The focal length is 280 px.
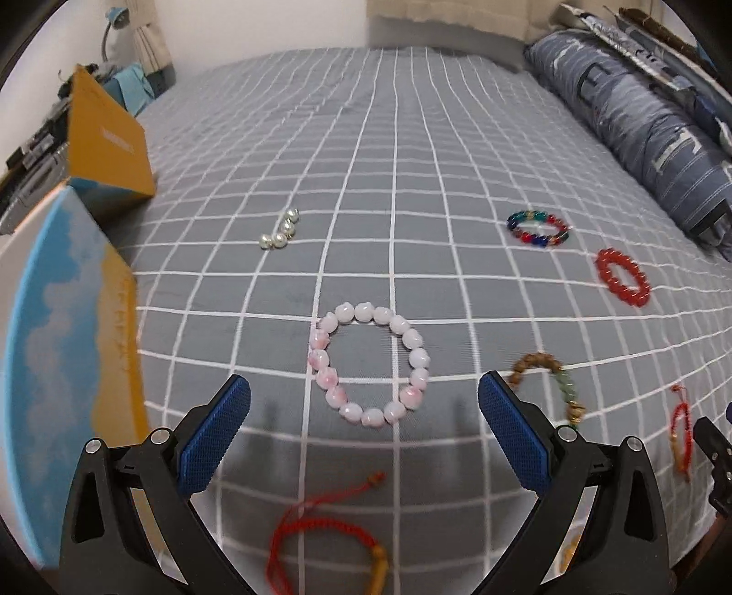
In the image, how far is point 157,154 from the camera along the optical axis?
0.401 m

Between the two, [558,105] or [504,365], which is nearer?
[504,365]

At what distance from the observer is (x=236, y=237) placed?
0.743ft

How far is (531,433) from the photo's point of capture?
6.7 cm

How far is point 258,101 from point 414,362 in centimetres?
67.5

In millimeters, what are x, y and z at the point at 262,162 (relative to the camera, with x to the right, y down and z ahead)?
(-129, -176, 312)

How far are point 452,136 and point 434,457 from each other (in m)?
0.423

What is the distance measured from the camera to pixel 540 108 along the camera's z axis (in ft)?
1.710

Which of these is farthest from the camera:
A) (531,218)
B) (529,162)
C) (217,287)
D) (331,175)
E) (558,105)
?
(558,105)

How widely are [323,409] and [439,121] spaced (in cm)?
47.6

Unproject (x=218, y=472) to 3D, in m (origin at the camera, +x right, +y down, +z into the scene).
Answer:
(-0.084, 0.100, 0.125)

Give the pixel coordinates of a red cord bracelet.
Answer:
[330, 554]

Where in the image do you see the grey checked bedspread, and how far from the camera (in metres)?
[412,151], 0.322 metres

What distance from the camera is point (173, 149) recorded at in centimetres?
39.8

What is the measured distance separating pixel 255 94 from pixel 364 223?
63.3 centimetres

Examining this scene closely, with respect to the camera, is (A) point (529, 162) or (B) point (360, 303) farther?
(A) point (529, 162)

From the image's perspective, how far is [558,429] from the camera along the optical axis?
6.4 cm

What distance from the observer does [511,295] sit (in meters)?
0.186

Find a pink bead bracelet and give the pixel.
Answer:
(368, 364)

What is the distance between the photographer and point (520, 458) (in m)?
0.068
